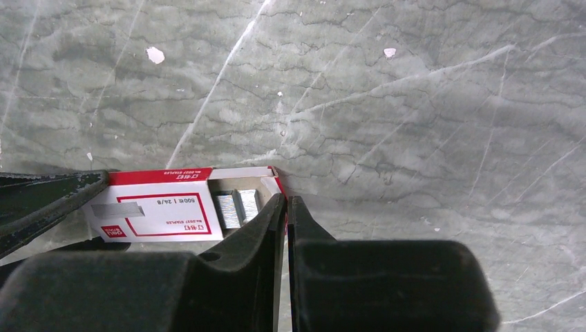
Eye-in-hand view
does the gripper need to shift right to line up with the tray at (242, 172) no
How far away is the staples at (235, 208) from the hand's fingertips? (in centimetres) 2.6 centimetres
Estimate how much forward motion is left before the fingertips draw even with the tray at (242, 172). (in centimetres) 1.0 centimetres
